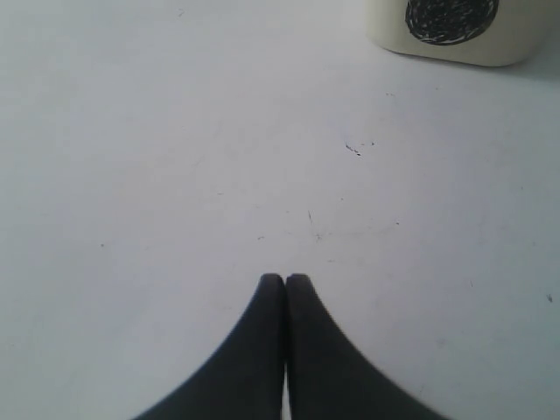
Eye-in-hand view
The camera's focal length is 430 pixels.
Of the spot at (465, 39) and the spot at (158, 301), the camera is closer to the spot at (158, 301).
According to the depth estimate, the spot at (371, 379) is 7.0 cm from the camera.
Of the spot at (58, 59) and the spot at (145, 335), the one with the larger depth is the spot at (58, 59).
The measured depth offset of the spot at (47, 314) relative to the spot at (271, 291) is 12.2 cm.
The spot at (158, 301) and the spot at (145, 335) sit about 1.9 cm from each other.
